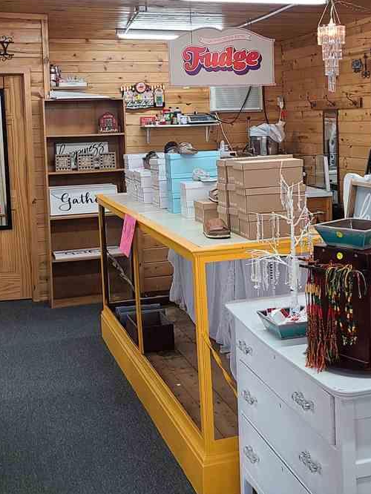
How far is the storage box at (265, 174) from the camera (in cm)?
323.6
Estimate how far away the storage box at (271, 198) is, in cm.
324.3
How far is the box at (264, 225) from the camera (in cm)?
324.7
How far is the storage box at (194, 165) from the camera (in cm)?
421.4
